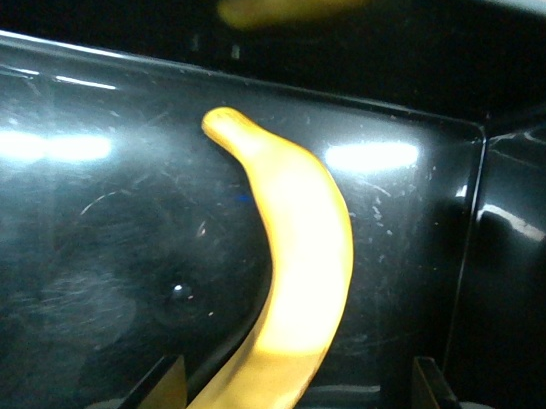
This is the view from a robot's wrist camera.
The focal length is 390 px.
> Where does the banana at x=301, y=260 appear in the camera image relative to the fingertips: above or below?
Above
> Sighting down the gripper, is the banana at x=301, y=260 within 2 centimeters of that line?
No
